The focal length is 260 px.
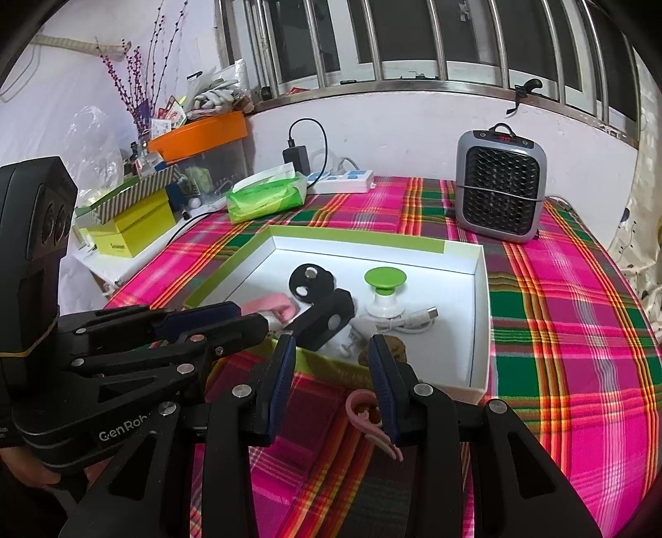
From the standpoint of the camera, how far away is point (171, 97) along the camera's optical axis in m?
0.419

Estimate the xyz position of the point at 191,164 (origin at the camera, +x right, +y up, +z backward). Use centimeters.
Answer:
(-33.7, 27.8, -51.2)

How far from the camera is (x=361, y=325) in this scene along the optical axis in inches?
6.83

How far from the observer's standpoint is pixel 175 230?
18.81 inches

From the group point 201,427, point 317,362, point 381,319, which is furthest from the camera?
point 381,319

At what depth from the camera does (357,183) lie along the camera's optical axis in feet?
1.443

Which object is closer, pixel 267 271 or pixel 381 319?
pixel 381 319

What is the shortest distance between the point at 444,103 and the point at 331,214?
1.152ft

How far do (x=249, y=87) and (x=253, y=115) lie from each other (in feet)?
0.290

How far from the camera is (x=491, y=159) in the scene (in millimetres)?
221

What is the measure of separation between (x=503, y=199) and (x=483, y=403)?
0.228 metres

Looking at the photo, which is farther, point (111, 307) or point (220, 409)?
point (111, 307)

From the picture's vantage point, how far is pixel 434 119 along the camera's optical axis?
42.4cm

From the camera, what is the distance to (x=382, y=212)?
1.199 ft

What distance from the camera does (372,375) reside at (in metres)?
0.104

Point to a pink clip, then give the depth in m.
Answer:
(364, 418), 0.130 m

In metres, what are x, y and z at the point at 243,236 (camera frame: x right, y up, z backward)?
(-0.132, 0.062, -0.371)

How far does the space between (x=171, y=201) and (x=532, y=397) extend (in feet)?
2.595
